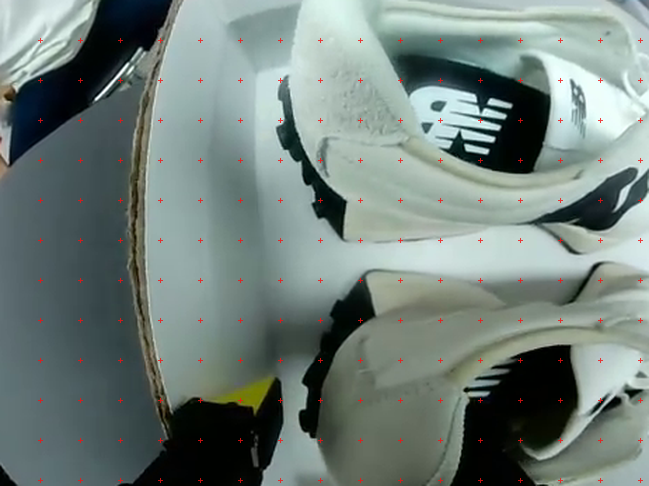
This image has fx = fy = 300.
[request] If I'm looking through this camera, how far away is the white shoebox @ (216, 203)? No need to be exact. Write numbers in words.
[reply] Twelve centimetres.
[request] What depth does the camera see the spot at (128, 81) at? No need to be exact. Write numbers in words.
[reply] Fifty-one centimetres.
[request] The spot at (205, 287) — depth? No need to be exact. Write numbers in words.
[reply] Ten centimetres.
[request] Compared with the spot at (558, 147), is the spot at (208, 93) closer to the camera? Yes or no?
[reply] No.
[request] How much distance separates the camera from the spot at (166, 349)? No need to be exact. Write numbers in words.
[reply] Seven centimetres.
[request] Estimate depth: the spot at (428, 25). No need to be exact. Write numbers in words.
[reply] Eight centimetres.
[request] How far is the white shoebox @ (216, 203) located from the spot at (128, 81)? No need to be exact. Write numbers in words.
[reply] Sixty-nine centimetres.
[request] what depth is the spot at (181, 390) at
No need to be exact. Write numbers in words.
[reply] Eight centimetres.
